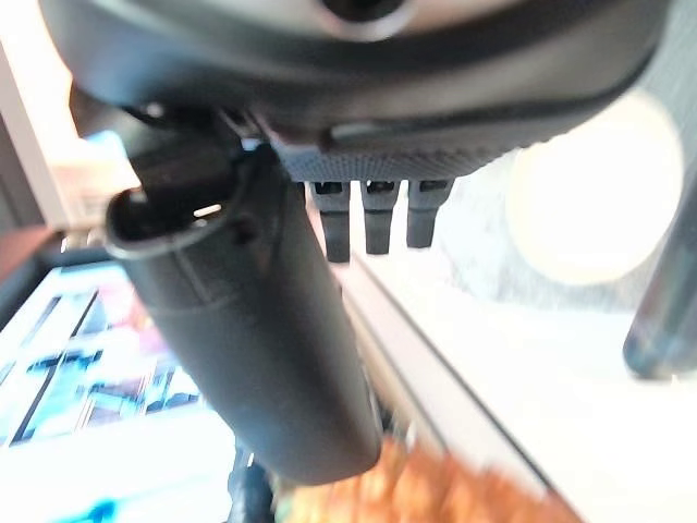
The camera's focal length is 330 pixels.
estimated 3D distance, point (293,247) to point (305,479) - 6.2 cm
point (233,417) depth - 6.7 cm
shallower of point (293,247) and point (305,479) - Point (293,247)
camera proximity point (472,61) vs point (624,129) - Point (472,61)
